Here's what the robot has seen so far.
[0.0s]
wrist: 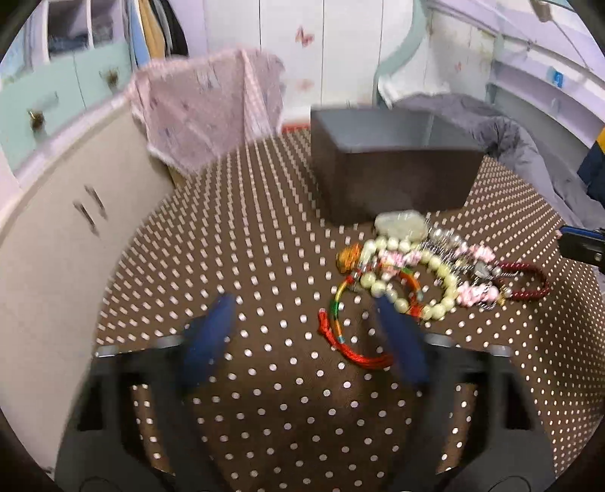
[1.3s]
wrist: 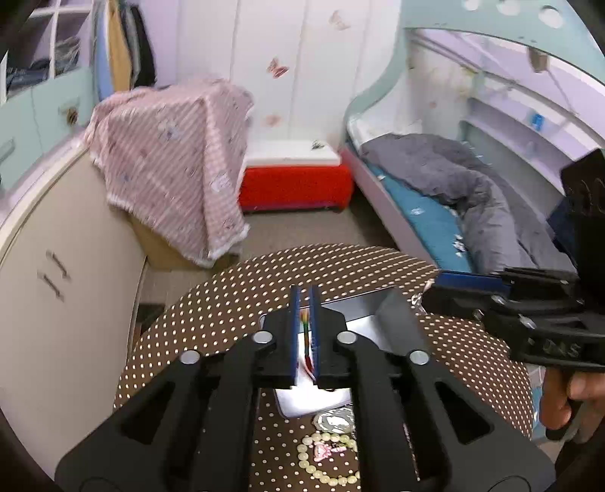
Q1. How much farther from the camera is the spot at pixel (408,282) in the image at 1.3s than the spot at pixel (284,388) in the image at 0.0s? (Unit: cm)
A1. 20.7 cm

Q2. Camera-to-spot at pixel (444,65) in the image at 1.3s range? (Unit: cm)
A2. 117.3 cm

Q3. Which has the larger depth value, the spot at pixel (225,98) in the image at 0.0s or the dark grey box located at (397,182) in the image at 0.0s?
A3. the spot at pixel (225,98) in the image at 0.0s

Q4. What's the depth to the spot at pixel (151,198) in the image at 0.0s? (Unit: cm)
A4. 79.5 cm

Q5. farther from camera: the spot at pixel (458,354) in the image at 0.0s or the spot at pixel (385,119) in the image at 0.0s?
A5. the spot at pixel (385,119) in the image at 0.0s

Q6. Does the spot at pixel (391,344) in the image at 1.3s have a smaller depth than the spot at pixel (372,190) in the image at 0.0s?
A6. nope

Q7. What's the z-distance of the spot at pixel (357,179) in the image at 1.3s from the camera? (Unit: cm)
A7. 139.0 cm

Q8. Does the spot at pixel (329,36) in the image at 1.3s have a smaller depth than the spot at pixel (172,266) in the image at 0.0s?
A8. nope

